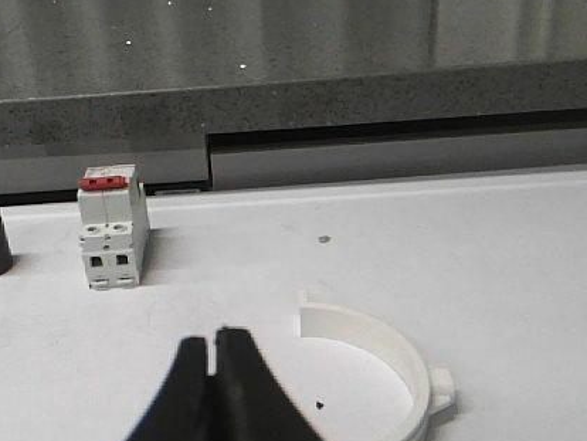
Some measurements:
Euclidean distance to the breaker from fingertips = 35.4 centimetres
